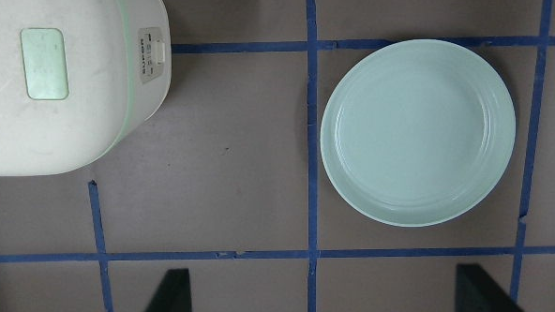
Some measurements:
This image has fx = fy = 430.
Q1. What lateral offset separates the green plate located at 418,125 from the gripper's fingertips? A rough figure will do. Reply in plain English.
A1. The side-to-side move that centers the gripper on the green plate located at 418,125 is 125 mm right.

Q2. How much does the wrist need to advance for the fingertips to be even with the green plate located at 418,125? A rough figure will do. Reply in plain English.
A2. Depth-wise, along the approach, the green plate located at 418,125 lies in front of the fingers by 303 mm.

Q3. In the tool frame, what's the up-or-down component of the offset to the green plate located at 418,125 from the tool axis? A rough figure will do. Reply in plain English.
A3. Measured in the wrist cam image, the green plate located at 418,125's vertical distance from the end effector's aim line is 23 mm up.

